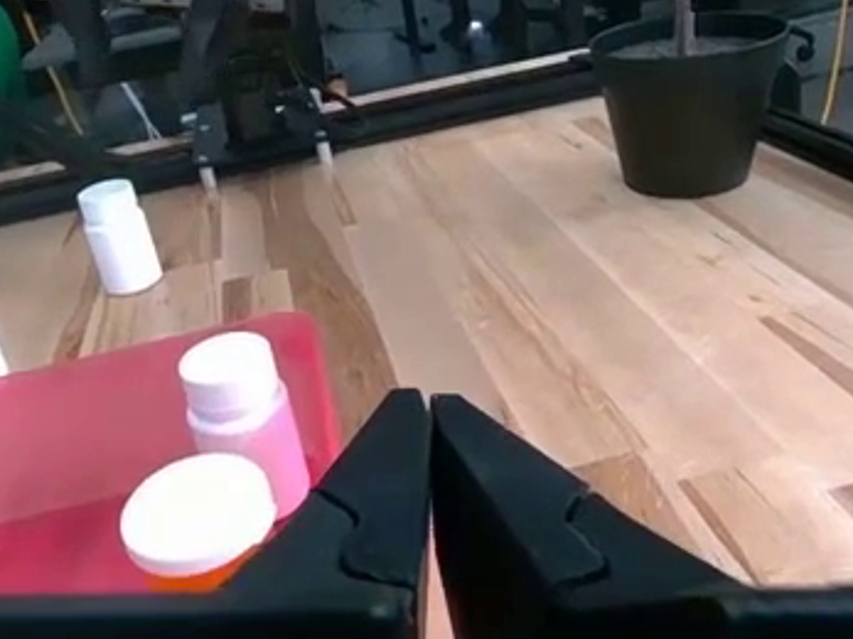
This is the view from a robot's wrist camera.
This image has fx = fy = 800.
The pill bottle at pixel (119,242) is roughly 4.3 centimeters across.
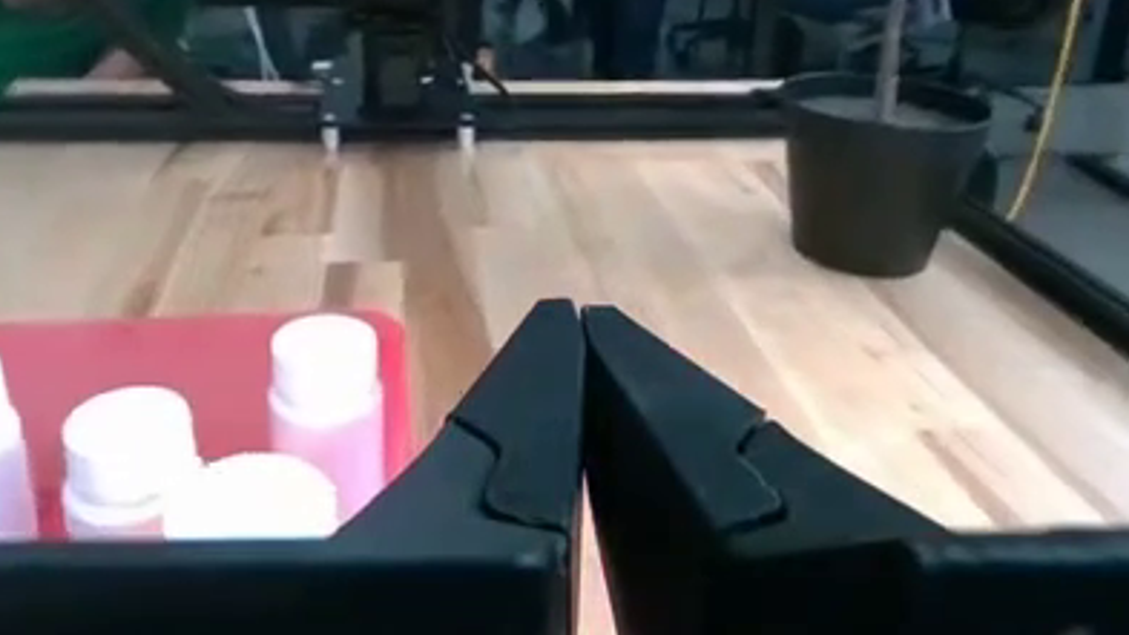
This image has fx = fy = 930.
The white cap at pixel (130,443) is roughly 3.6 centimeters across.
